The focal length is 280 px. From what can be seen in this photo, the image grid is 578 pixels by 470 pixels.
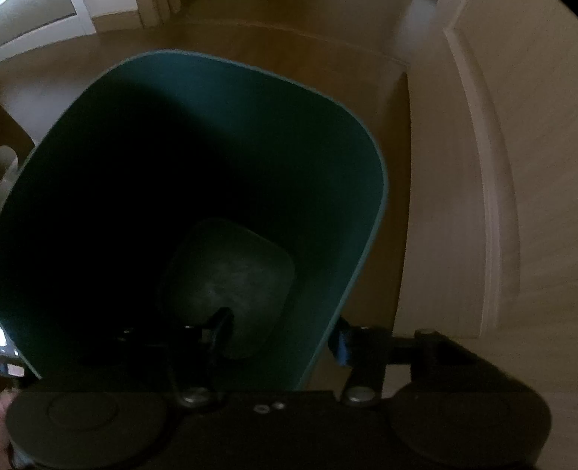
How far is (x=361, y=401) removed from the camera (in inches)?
2.09

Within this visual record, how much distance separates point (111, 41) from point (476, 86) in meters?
1.000

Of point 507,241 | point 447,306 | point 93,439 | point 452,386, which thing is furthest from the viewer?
point 447,306

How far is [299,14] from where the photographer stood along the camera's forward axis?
26.72 inches

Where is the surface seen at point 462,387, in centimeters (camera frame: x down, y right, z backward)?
(3.7, 4.4, -5.2)

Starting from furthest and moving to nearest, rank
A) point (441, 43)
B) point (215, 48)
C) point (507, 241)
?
point (215, 48) > point (441, 43) > point (507, 241)

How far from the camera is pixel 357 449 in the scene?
1.49 inches

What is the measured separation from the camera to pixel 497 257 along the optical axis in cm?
22.2

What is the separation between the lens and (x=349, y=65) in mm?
608

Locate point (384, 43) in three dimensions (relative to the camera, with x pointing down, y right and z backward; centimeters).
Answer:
(-58.7, 29.3, -66.5)

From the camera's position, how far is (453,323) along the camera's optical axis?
10.48 inches

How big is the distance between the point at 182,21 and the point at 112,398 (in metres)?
0.977

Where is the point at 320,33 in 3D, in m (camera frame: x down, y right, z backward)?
(-0.586, 0.096, -0.649)

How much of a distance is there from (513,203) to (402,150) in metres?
0.352

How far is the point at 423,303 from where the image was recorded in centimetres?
34.9

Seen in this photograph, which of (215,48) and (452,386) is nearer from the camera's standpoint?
(452,386)

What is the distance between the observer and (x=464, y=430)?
0.037 m

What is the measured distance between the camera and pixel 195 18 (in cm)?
64.5

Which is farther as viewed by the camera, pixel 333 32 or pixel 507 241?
pixel 333 32

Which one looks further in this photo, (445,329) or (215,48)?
(215,48)

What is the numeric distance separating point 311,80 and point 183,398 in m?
0.662

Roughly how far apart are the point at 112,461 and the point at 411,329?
39.9cm
